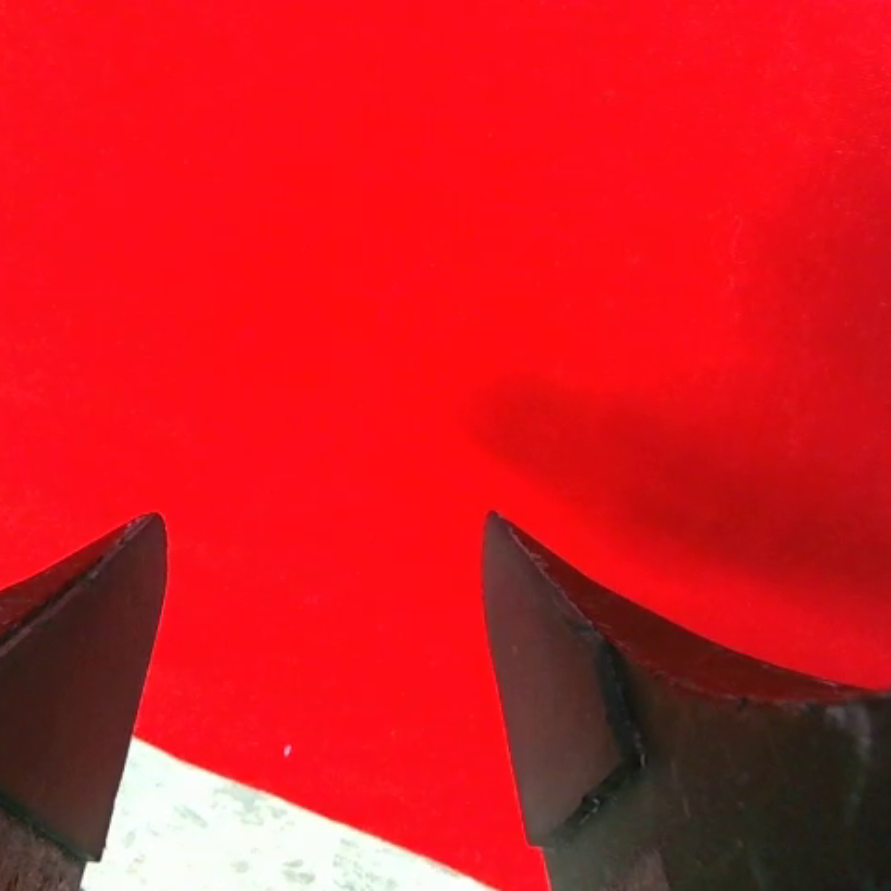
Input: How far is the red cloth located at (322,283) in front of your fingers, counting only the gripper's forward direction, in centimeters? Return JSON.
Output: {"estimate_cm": 7.9}
